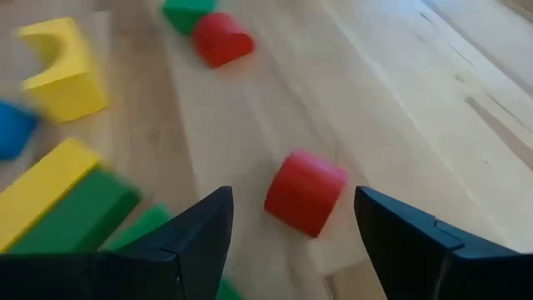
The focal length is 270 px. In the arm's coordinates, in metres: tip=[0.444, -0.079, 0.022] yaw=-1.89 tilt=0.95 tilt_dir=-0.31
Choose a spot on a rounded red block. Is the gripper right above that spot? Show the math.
Rounded red block: at (306, 192)
Going straight down, the gripper lands at: (294, 211)
Offset right in the image ≈ 0.005 m
Offset up in the image ≈ 0.007 m
Image right, in the arm's axes = (cos(yaw), sin(yaw)) = (cos(-1.89), sin(-1.89)) = (-0.314, -0.949)
Image up, in the arm's axes = (-sin(yaw), cos(yaw)) = (0.949, -0.314)
Move = offset right × image right + offset up × image up = 0.005 × (-0.314, -0.949) + 0.007 × (0.949, -0.314) = (0.005, -0.007) m
Goal = tip + move = (0.444, -0.079) + (0.005, -0.007) = (0.449, -0.086) m
Distance to move = √(0.005² + (-0.007)²) = 0.009 m
Lined up (within 0.02 m)? 0.009 < 0.02, so yes
